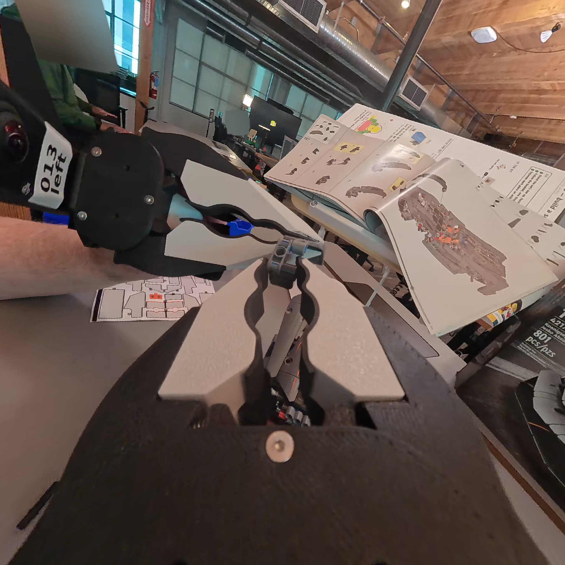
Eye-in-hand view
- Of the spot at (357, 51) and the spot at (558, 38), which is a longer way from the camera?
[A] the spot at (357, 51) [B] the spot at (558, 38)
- [A] the spot at (357, 51)
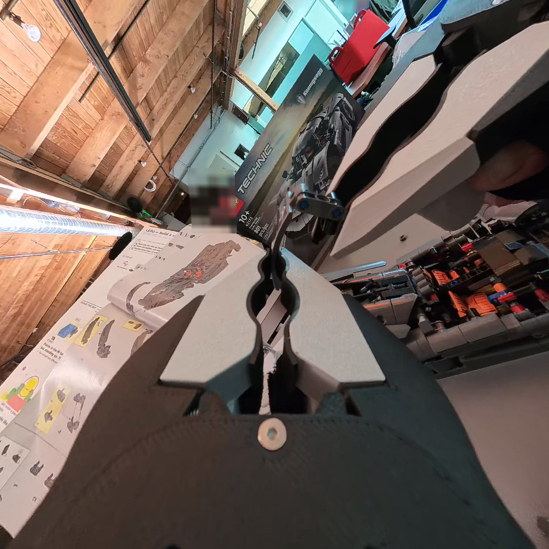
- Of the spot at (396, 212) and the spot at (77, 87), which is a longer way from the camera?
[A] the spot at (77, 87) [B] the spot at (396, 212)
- [A] the spot at (77, 87)
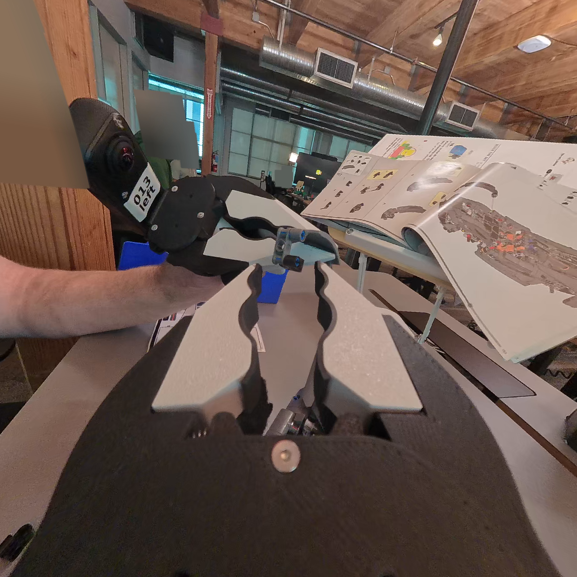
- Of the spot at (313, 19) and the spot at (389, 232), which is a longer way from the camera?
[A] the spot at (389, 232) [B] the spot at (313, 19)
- [B] the spot at (313, 19)
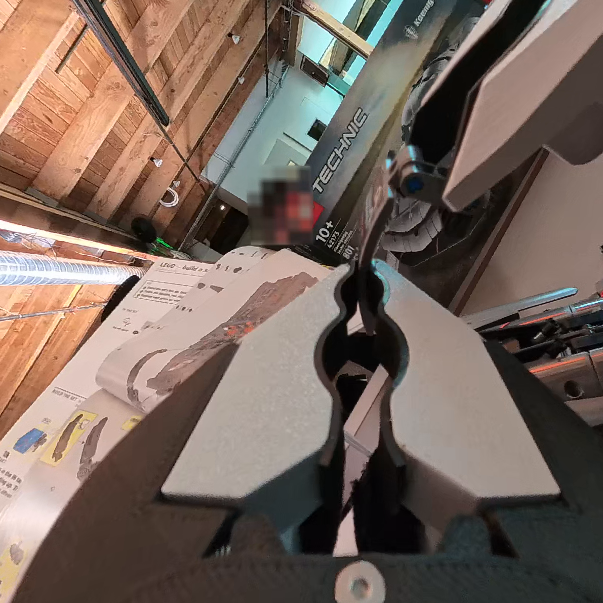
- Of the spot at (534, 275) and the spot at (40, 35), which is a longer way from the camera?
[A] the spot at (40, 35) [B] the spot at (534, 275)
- [A] the spot at (40, 35)
